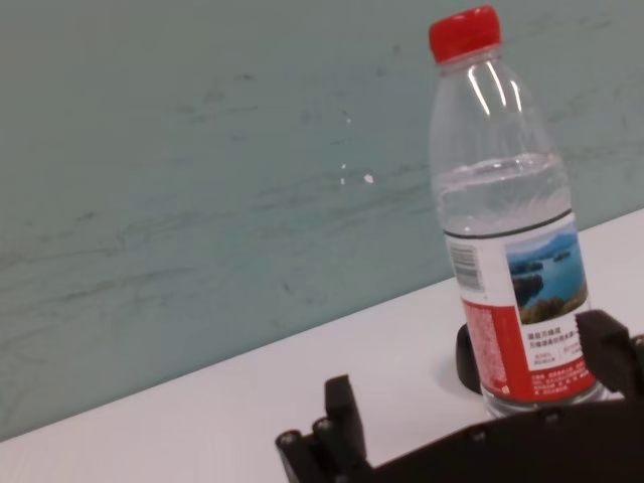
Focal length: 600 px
The estimated distance from the bottle @ 508,215 to pixel 72,234 is 374 mm.
A string stretched from pixel 37,434 to the button @ 465,356 would measure 364 mm.
When the bottle @ 508,215 and the button @ 465,356 are compared by camera distance, the farther is the button.
Measured from the camera, pixel 612,46 is 634 mm away.
